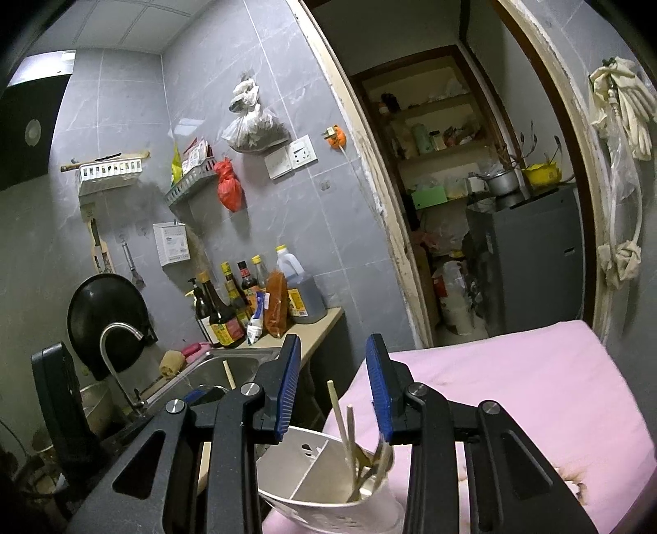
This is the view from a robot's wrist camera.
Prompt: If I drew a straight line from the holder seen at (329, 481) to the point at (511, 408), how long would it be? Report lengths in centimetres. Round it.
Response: 25

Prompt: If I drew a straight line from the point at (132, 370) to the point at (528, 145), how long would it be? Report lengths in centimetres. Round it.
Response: 220

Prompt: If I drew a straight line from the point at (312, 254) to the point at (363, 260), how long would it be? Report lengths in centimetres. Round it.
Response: 17

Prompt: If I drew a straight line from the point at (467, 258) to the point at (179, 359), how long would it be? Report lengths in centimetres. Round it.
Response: 173

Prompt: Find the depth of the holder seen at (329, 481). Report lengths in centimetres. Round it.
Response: 19

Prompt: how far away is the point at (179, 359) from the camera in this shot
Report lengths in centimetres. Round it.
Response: 72

